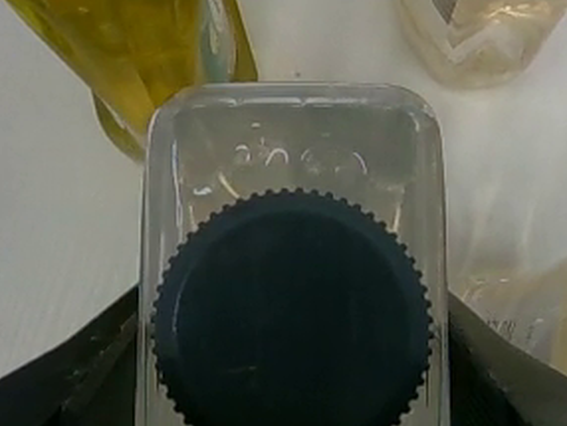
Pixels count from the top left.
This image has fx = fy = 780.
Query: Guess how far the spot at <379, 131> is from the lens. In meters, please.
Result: Around 0.120 meters.
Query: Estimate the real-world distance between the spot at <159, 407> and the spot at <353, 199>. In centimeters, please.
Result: Roughly 4.3 centimeters.
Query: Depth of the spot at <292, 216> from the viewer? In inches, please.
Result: It's about 3.9 inches away.
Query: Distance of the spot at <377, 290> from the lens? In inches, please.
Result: It's about 3.9 inches away.
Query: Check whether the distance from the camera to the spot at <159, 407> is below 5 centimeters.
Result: No.
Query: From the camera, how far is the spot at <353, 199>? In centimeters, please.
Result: It's roughly 11.9 centimeters from the lens.
